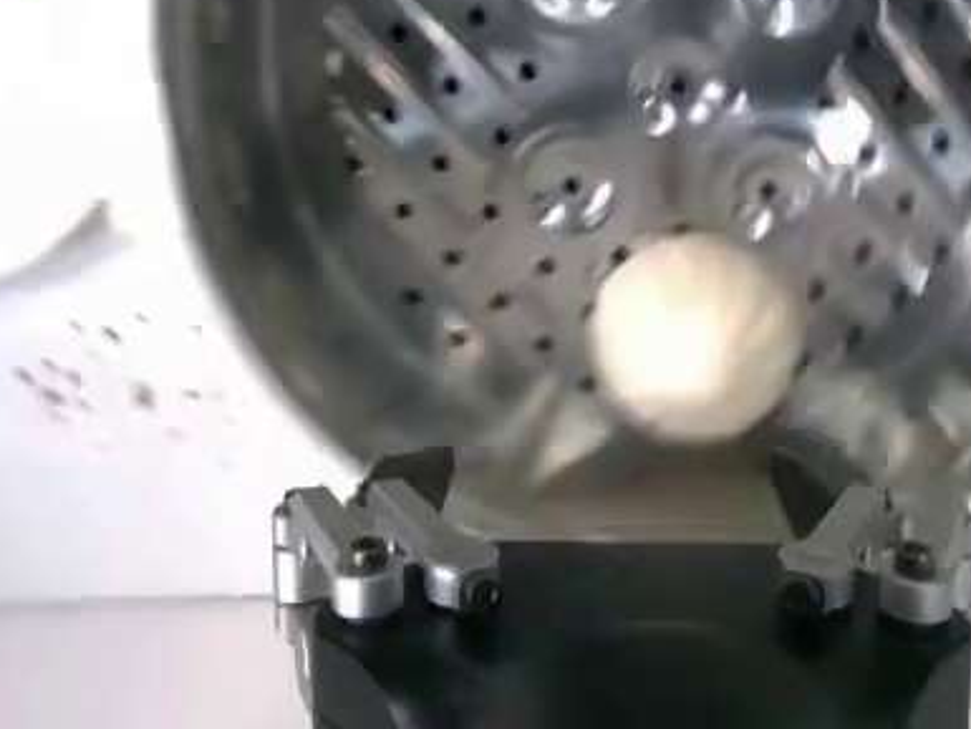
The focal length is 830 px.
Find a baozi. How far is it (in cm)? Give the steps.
Location: (692, 331)
Edges: (627, 262), (766, 415)
Span in pixels = sqrt((766 - 627)**2 + (415 - 262)**2) = 207 px
Actual span ~ 7.6 cm
Distance from the camera = focal length * actual span / span in pixels = 830 * 7.6 / 207 = 30.5 cm
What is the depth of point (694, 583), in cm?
15.3
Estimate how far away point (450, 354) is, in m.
0.32
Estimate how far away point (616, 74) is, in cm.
30.0
